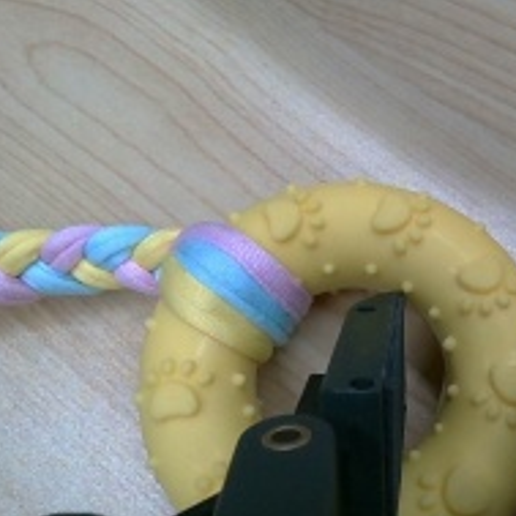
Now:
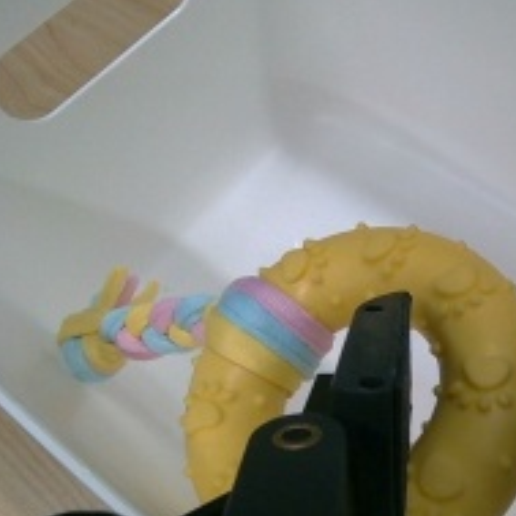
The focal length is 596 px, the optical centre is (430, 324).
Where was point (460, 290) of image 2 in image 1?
moved
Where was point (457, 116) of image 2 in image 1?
out of view
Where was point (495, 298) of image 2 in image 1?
moved
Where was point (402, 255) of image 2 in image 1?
moved
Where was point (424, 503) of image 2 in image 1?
moved
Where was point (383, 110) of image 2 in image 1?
out of view
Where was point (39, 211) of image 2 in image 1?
out of view
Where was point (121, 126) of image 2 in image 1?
out of view
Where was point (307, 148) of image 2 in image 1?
out of view
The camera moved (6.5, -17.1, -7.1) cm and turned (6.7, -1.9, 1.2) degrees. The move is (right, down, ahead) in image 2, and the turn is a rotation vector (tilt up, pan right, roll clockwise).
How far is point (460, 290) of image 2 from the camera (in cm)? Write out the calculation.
Match in image 1: it moved, so can't triangulate
Depth by eye ≈ 10.0 cm
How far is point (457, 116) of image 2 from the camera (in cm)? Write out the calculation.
Match in image 1: out of view, so can't triangulate
Depth by eye ≈ 26.1 cm
